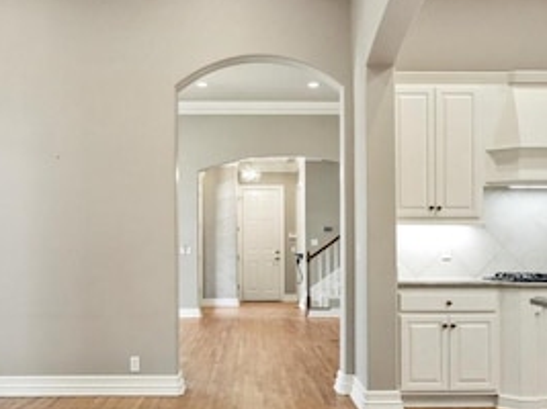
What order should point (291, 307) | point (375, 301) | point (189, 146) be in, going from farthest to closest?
point (291, 307) > point (189, 146) > point (375, 301)

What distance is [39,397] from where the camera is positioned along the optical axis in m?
4.95

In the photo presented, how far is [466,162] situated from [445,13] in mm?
1272

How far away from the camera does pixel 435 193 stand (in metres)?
4.96

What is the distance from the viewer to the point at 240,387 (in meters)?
5.38

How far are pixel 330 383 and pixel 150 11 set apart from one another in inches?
141

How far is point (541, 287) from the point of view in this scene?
183 inches

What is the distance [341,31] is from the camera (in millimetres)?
5238

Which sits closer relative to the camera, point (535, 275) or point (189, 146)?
point (535, 275)

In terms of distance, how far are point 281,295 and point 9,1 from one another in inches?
355

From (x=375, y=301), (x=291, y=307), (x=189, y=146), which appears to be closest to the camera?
(x=375, y=301)

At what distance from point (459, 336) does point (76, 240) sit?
10.4ft

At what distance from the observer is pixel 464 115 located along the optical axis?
16.3ft

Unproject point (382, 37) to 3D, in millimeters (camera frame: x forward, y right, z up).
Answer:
(4265, 728, 1122)

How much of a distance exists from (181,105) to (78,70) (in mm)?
4759

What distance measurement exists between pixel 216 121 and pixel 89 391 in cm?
598

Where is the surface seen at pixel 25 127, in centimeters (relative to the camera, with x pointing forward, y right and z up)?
(516, -207, 64)

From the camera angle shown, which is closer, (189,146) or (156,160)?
(156,160)

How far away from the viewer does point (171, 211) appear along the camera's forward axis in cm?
518

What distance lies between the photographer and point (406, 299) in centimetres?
475

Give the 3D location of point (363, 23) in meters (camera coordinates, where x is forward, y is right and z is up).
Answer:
(4.73, 0.67, 1.35)

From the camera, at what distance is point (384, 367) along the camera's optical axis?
15.3 ft

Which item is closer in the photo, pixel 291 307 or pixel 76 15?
pixel 76 15
